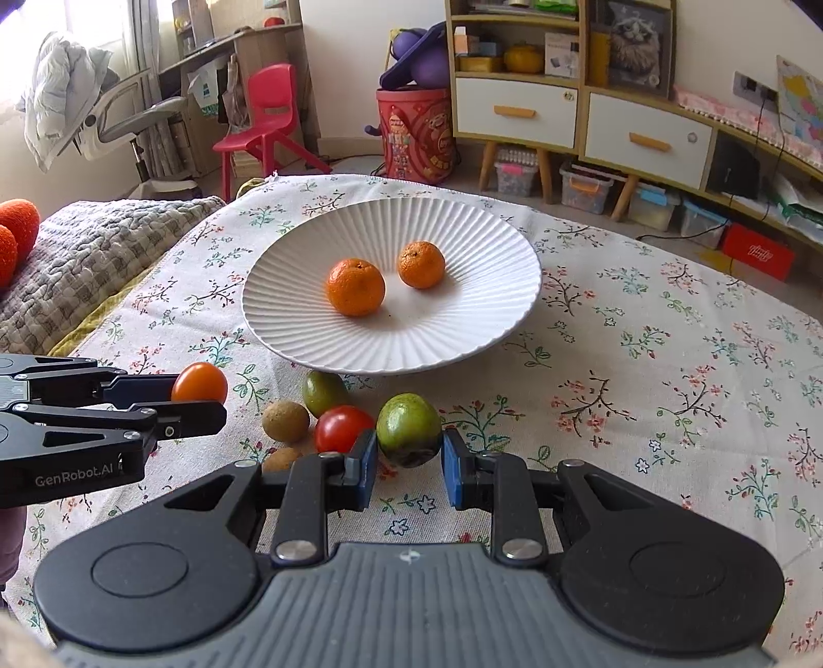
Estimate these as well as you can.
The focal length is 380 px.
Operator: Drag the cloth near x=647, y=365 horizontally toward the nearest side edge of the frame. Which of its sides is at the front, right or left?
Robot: right
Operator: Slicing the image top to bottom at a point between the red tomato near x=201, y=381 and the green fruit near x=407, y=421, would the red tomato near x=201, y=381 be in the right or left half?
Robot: left
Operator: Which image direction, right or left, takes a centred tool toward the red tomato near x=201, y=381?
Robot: left
